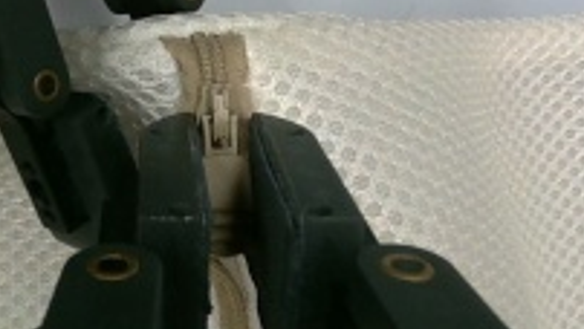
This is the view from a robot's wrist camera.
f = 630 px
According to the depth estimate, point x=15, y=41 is 4 inches from the camera.
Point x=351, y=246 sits 3 inches from the camera.
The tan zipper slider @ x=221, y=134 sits 4 inches from the camera.
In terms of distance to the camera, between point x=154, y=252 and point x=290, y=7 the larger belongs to point x=290, y=7.
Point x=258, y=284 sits 4 inches from the camera.
